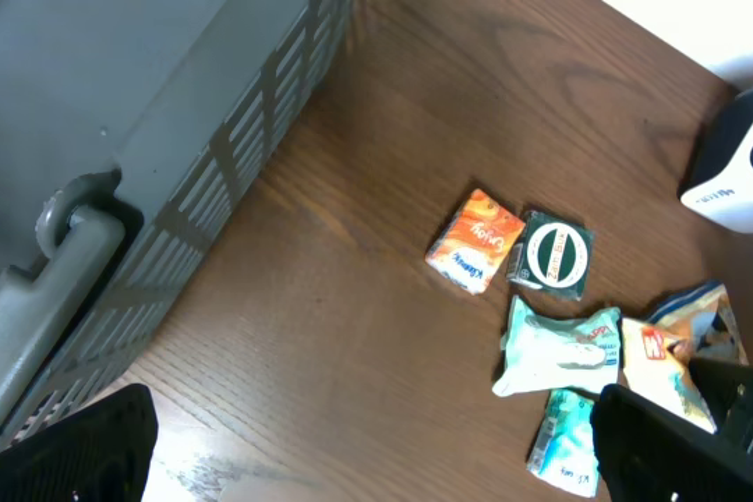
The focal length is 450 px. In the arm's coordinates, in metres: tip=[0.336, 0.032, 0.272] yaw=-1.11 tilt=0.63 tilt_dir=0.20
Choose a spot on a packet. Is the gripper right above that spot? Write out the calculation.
Packet: at (564, 353)
Where the gripper would land: (302, 344)
Offset right in the image ≈ 0.209 m
Offset up in the image ≈ -0.004 m
Image right, in the arm's axes = (cos(yaw), sin(yaw)) = (cos(-1.11), sin(-1.11)) = (0.445, -0.896)
Image up, in the arm's axes = (-sin(yaw), cos(yaw)) = (0.896, 0.445)
Move = offset right · image right + offset up · image up = 0.209 · (0.445, -0.896) + (-0.004) · (0.896, 0.445) = (0.089, -0.189) m
Target = tip + move = (0.336, 0.032) + (0.089, -0.189) = (0.425, -0.157) m
Length of the move = √(0.089² + (-0.189)²) = 0.209 m
Lined up (within 0.02 m)? 0.209 ≥ 0.02, so no
